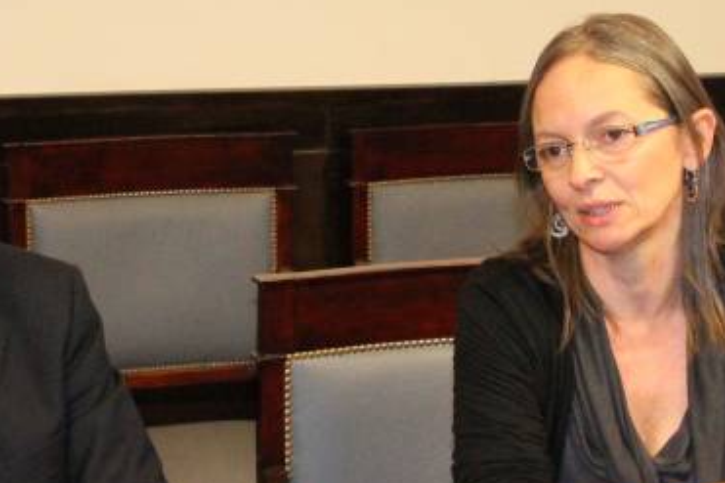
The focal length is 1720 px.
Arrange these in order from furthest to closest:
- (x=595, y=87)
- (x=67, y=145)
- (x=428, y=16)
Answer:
(x=428, y=16) > (x=67, y=145) > (x=595, y=87)

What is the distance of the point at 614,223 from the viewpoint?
2.22 meters

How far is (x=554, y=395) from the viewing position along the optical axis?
2282 millimetres

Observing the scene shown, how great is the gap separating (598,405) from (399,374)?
410mm

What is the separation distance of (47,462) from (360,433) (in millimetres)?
514

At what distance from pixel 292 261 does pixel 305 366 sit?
1.39 meters

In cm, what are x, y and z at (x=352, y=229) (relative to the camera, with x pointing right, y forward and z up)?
(-2, 392, 3)

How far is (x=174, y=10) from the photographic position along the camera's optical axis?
406 cm

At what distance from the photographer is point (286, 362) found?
2.52 meters

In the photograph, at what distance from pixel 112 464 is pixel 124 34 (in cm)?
194

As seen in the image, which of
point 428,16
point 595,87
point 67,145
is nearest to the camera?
point 595,87

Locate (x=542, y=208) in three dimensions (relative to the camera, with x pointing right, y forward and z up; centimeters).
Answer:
(25, 239, 5)

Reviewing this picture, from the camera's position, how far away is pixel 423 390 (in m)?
2.60

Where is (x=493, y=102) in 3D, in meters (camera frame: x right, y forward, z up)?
(0.33, 4.33, 0.35)

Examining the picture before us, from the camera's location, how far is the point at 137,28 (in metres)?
4.04

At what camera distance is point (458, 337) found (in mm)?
2324

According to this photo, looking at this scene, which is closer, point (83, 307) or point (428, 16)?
point (83, 307)

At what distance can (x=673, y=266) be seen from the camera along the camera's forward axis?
2342mm

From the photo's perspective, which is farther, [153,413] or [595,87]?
[153,413]

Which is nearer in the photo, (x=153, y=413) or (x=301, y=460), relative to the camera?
(x=301, y=460)

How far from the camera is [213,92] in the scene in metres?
4.10

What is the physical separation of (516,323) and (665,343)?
0.71 feet

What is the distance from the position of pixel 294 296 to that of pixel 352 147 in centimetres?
151
